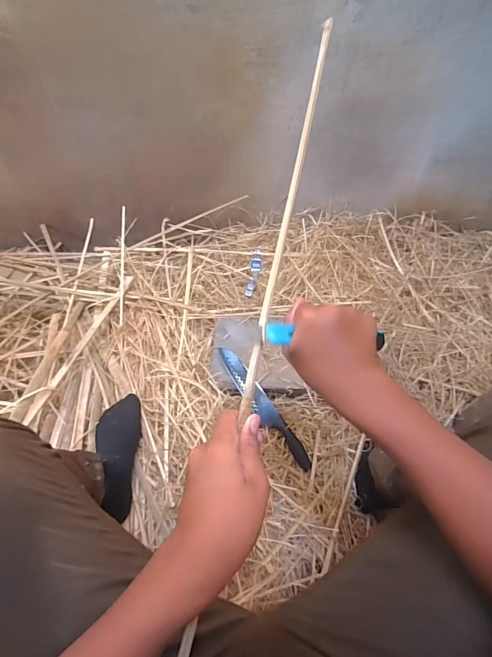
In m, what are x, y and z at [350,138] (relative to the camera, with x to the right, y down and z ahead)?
(0.252, -0.458, 0.880)

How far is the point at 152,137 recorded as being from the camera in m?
0.890

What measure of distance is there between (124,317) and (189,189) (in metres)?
0.403

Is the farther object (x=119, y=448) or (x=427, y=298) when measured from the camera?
(x=427, y=298)

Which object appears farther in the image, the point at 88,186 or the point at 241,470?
the point at 88,186

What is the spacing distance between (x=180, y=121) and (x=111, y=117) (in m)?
0.156

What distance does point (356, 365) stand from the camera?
1.153 ft

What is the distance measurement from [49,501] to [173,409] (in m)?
0.466

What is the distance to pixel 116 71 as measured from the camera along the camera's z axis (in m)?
0.749

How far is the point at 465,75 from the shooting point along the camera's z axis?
77.3 centimetres

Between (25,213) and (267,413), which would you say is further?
(25,213)

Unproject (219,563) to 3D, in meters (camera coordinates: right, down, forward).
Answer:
(-0.019, 0.172, 0.265)

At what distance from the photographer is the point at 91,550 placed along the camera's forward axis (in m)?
0.336

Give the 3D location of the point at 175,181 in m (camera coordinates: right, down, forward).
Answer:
(-0.194, -0.403, 0.995)

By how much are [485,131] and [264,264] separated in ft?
1.988

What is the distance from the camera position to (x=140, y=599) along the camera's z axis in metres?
0.265

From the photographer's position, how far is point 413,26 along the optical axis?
70.4cm

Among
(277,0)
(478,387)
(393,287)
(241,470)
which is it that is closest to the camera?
(241,470)

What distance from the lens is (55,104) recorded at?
0.801m

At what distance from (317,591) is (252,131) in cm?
90.7

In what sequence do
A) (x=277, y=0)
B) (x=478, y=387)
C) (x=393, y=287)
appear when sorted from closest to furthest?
(x=277, y=0) → (x=478, y=387) → (x=393, y=287)

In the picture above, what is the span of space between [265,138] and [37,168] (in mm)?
588

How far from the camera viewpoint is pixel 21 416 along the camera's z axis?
674mm
